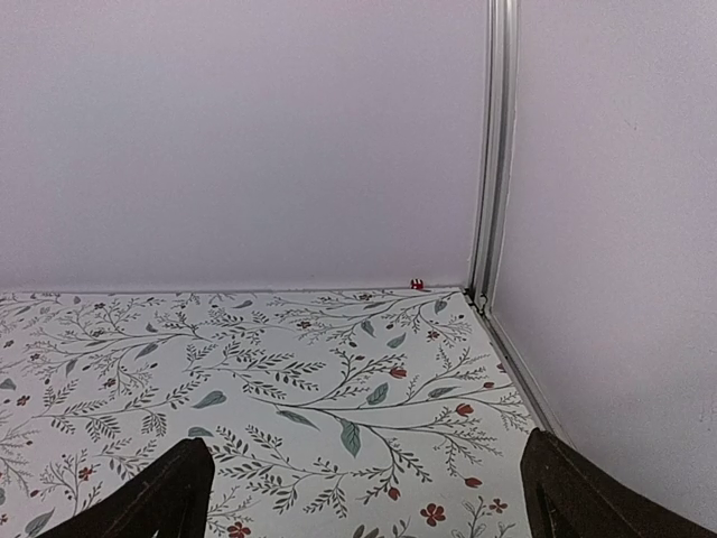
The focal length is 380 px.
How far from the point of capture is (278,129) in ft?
1.435

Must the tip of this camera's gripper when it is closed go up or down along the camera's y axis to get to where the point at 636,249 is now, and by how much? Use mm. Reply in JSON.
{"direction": "up", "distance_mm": 65}

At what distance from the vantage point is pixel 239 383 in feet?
1.083

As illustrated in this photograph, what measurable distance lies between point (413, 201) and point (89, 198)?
45.9 cm

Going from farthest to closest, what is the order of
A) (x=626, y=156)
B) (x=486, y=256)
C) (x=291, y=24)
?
(x=486, y=256), (x=291, y=24), (x=626, y=156)

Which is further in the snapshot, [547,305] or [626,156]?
[547,305]

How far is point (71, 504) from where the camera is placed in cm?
18.6

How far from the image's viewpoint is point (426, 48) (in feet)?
1.339

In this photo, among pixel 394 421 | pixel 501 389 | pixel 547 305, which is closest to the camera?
pixel 394 421

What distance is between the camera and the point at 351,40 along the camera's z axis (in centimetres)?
39.9

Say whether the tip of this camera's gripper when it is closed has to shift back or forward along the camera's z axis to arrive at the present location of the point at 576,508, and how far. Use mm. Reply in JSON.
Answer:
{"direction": "back", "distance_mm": 28}

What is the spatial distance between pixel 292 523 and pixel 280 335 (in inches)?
8.67

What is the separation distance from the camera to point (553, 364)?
0.337m

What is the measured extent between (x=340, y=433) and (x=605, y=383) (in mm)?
218

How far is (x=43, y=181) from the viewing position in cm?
42.4

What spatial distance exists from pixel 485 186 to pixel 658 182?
276 mm

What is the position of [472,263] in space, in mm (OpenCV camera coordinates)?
(159, -4, 528)

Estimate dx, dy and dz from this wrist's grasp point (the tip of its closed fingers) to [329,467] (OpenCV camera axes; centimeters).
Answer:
(-2.3, 9.3, 15.6)

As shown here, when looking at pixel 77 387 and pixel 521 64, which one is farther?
pixel 521 64

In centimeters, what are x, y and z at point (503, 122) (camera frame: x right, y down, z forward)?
(17.7, -17.8, 42.7)

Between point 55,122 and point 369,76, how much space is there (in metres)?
0.444

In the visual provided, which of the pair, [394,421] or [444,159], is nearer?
[394,421]

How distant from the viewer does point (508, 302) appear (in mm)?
460

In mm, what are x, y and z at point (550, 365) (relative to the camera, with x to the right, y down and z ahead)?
(191, 100, 343)

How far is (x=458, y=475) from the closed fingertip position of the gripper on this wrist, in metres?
0.189

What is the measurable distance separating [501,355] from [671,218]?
0.228 metres

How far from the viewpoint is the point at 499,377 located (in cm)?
33.8
